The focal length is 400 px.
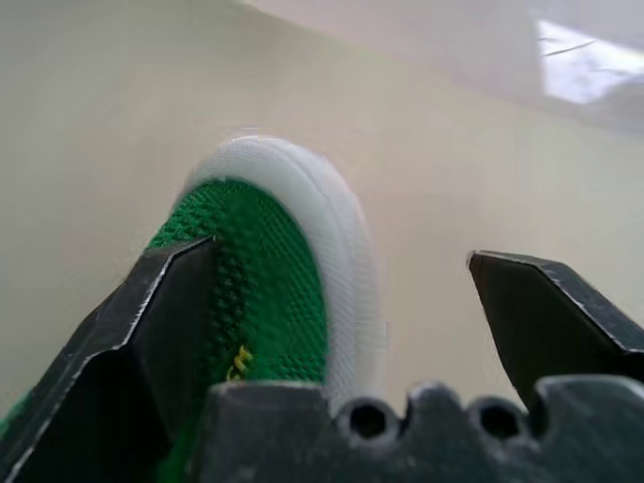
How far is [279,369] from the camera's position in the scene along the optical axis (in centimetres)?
9.7

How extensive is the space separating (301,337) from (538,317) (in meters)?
0.05

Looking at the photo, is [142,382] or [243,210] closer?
[142,382]

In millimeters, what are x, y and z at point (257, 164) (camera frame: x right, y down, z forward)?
(-15, -20, 102)

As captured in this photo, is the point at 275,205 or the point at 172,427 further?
the point at 275,205

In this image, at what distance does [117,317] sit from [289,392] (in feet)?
0.10

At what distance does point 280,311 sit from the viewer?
0.330ft

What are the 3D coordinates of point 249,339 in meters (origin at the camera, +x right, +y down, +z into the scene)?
(-0.017, 0.024, 0.098)

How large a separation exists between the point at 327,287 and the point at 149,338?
0.05 meters

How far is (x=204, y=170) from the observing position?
0.11m

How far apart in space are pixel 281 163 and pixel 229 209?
0.058 ft

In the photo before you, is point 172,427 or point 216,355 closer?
point 172,427

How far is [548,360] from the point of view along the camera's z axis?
0.07 metres

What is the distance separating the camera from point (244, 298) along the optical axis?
100 millimetres

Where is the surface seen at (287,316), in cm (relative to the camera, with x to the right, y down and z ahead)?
(-0.7, 1.9, 10.1)

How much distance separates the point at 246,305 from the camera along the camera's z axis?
10.0 centimetres

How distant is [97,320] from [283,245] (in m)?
0.05

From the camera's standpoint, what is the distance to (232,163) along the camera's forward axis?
0.334 feet

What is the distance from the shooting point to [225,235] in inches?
3.98

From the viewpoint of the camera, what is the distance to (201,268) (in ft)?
0.30

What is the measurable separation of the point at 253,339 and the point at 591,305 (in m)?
0.07
